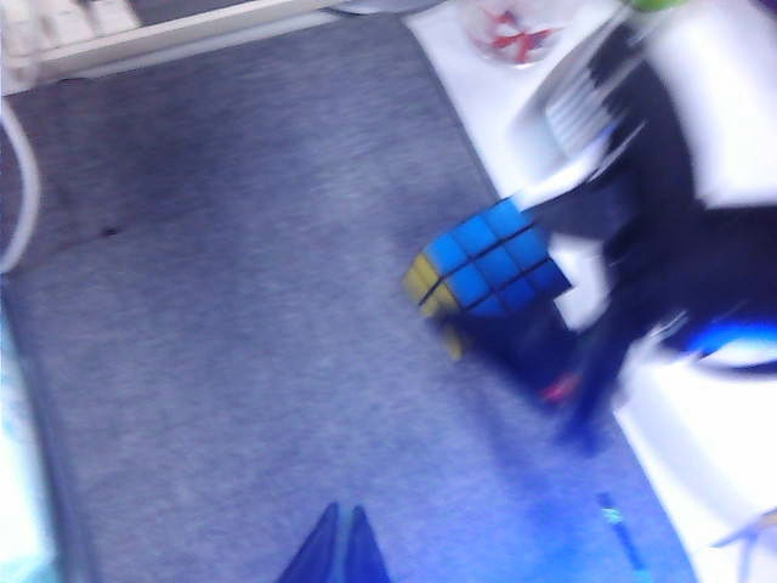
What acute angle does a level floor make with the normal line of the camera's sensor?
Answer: 71 degrees
